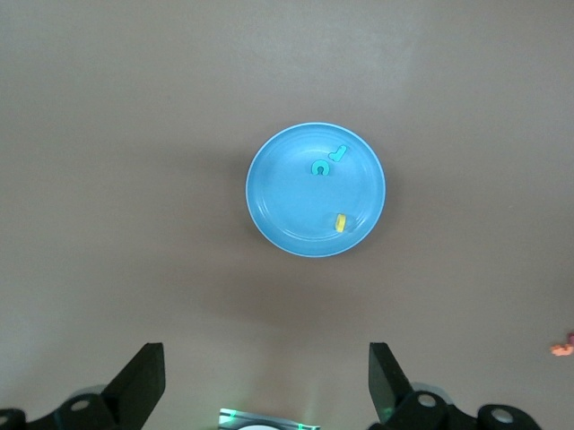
> how much distance between gripper fingers and the blue plate at (317,189)
~36.6 cm
